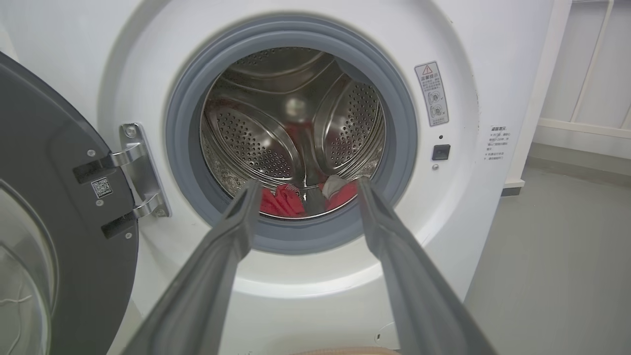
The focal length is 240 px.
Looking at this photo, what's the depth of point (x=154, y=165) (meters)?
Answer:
Its depth is about 0.332 meters.
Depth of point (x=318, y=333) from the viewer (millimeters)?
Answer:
Its depth is about 476 millimeters.
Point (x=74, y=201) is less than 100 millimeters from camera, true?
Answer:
no
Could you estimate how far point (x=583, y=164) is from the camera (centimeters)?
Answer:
Roughly 117.7 centimeters from the viewpoint.
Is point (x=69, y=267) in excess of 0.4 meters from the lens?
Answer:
no
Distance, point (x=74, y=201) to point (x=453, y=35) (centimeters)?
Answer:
About 44.7 centimeters, straight-line.
